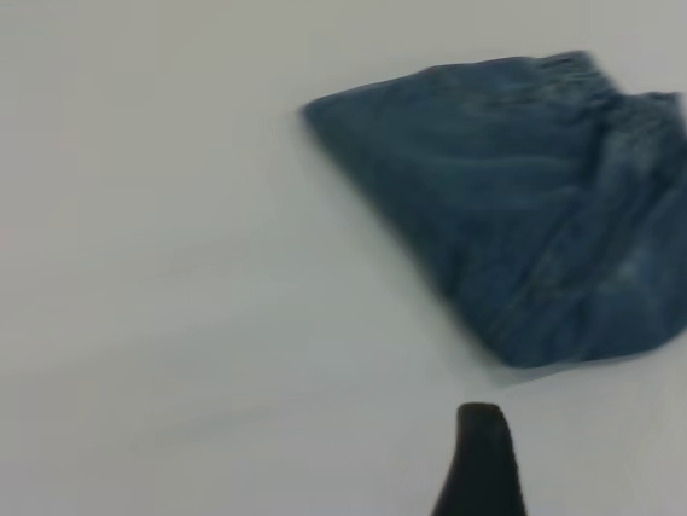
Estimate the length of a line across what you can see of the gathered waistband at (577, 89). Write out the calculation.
Physical span: about 18.9 cm
Endpoints: (454, 65), (680, 109)
Apparent span = sqrt((680 - 454)^2 + (109 - 65)^2) = 230 px
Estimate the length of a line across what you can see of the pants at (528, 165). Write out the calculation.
Physical span: about 27.0 cm
Endpoints: (460, 64), (652, 348)
Apparent span = sqrt((652 - 460)^2 + (348 - 64)^2) = 343 px
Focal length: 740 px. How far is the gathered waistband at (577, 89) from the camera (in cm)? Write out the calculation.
Depth = focal length * physical span / apparent span = 740 * 18.9 / 230 = 60.8 cm
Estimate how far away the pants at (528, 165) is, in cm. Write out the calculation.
Depth = focal length * physical span / apparent span = 740 * 27.0 / 343 = 58.3 cm
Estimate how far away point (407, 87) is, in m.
0.59
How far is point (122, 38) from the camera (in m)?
0.59
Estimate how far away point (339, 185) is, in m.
0.56
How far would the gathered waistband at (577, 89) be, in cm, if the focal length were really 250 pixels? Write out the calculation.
Depth = focal length * physical span / apparent span = 250 * 18.9 / 230 = 20.5 cm
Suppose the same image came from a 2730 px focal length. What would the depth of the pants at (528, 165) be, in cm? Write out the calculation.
Depth = focal length * physical span / apparent span = 2730 * 27.0 / 343 = 214.9 cm
